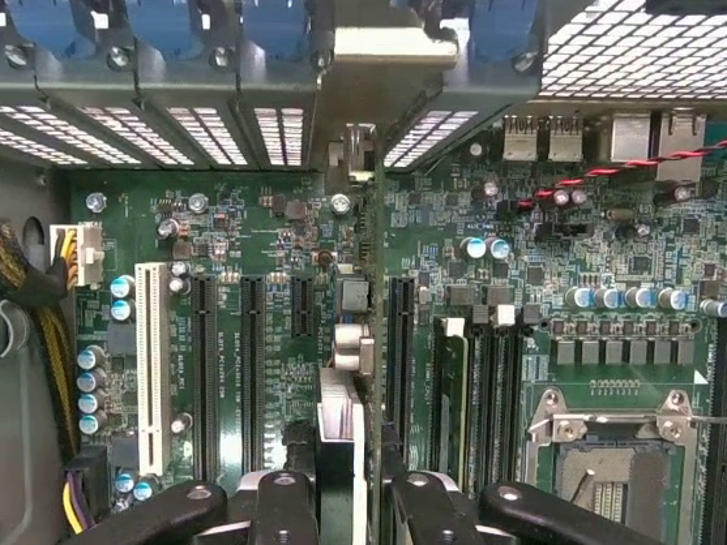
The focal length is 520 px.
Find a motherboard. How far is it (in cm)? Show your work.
Pixel: (551, 313)
Edge pixels: (77, 327), (717, 355)
Size in the image = √((717 − 77)² + (355 − 327)²) = 641 px
Real size ≈ 27.6 cm
Depth = focal length × real size / size in the image = 520 × 27.6 / 641 = 22.4 cm
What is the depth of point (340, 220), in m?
0.214
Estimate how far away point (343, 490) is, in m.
0.121
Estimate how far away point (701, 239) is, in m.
0.218
